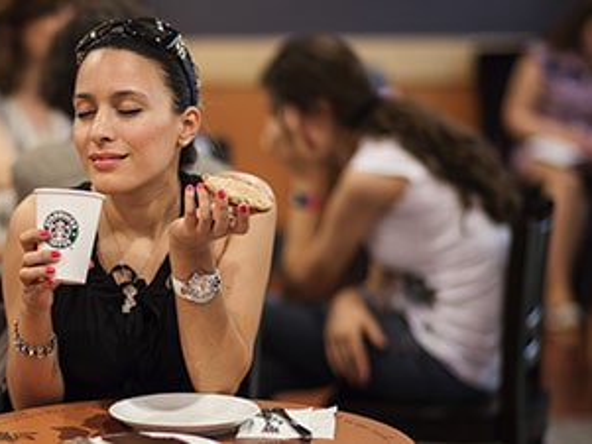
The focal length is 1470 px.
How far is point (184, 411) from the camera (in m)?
2.184
